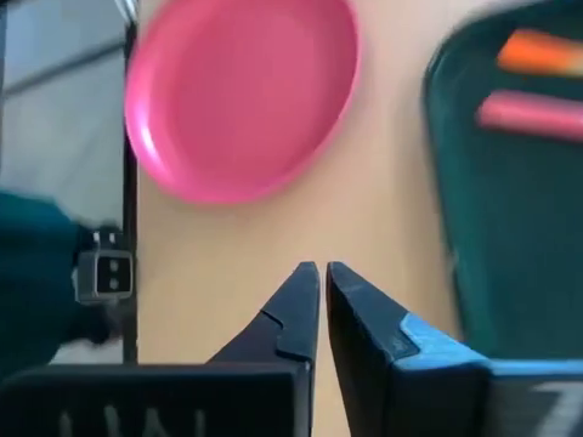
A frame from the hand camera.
Along the camera's viewing axis, the surface at (522, 29) is 29.8 centimetres out.
In the comparison between the surface at (408, 340) and the surface at (33, 124), the closer to the camera is the surface at (408, 340).
Looking through the camera, the surface at (51, 112) is about 211.5 centimetres away.
The estimated distance from the surface at (180, 160) to the surface at (33, 124) is 222.7 centimetres.
The estimated depth of the surface at (193, 140) from the camera is 41.9 centimetres.
In camera coordinates, the surface at (180, 160) has a depth of 41.6 centimetres.
The surface at (269, 78) has a depth from the camera of 39.7 centimetres.
The distance separating the surface at (269, 78) and the surface at (193, 140) is roughly 10.2 centimetres.
